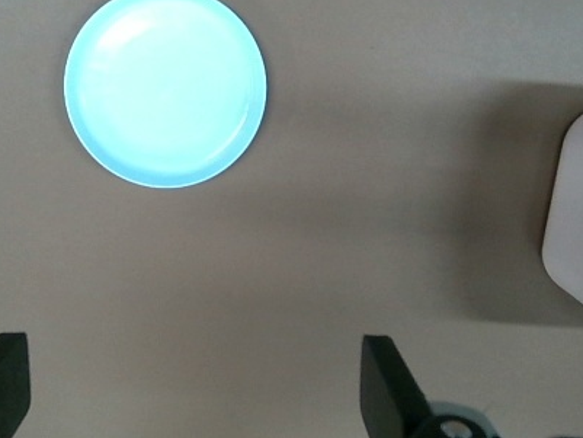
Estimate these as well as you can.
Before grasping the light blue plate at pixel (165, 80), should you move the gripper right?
Nope.
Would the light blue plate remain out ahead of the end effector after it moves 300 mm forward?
Yep.
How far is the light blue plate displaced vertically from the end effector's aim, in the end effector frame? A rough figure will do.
98 mm up.
